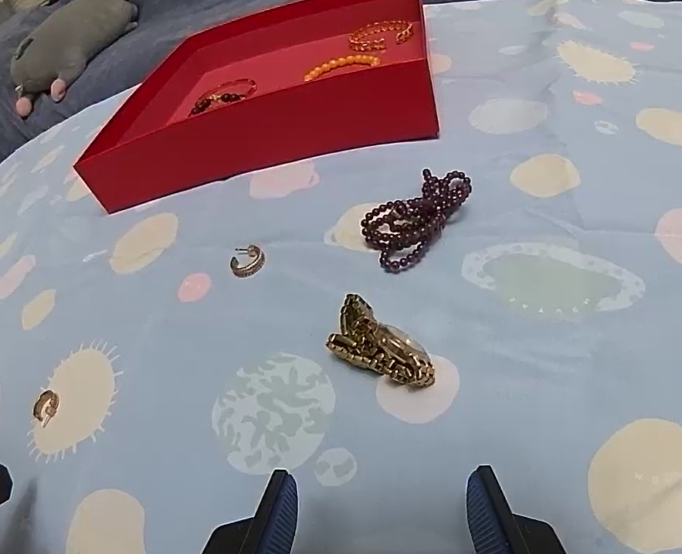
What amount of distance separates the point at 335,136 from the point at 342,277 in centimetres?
10.4

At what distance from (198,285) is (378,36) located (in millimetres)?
311

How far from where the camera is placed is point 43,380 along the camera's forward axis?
0.231 m

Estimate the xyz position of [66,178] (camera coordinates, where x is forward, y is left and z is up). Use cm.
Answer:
(42.7, 27.9, 11.2)

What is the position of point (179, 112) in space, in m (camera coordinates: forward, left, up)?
(0.422, 0.153, 0.161)

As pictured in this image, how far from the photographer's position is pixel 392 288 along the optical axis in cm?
19.7

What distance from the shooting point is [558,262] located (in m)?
0.182

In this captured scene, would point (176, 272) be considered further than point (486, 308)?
Yes

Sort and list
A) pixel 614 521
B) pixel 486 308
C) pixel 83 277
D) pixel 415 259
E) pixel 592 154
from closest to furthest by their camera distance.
pixel 614 521, pixel 486 308, pixel 415 259, pixel 592 154, pixel 83 277

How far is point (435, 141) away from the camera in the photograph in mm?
264

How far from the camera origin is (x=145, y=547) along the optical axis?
0.148 meters

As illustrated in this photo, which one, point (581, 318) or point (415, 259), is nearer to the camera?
point (581, 318)

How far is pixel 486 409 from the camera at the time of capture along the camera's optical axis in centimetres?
14.9

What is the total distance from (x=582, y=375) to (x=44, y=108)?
4.336ft

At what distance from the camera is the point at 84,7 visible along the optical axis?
106.7 cm

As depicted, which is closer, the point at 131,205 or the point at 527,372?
the point at 527,372

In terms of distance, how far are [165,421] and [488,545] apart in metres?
0.143

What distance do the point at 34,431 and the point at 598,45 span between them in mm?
469

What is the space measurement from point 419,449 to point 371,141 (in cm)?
18.5

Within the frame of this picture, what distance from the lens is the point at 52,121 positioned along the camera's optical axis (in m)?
1.027

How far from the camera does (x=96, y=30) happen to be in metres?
1.077

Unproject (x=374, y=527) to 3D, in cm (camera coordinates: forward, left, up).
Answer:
(13.3, -1.0, -7.7)

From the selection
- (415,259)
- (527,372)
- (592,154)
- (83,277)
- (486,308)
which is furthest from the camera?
(83,277)
